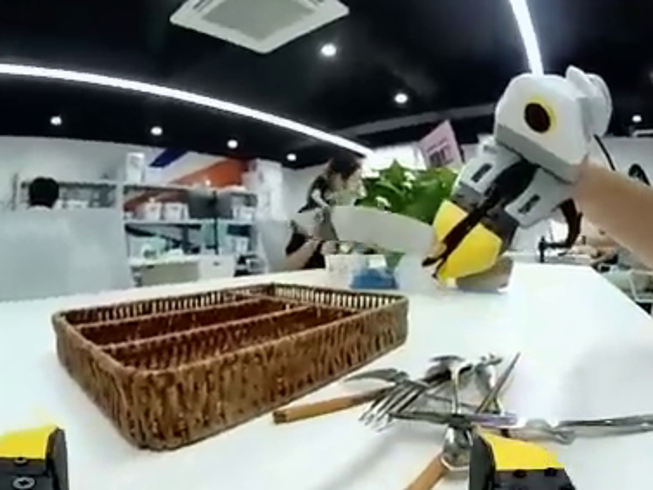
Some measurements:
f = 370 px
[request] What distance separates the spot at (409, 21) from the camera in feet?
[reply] 8.5
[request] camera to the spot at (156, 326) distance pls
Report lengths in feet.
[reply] 1.1
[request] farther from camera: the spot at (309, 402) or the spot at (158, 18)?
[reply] spot at (158, 18)
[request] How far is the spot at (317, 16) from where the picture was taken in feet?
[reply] 7.2
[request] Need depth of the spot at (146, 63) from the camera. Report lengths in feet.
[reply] 9.0
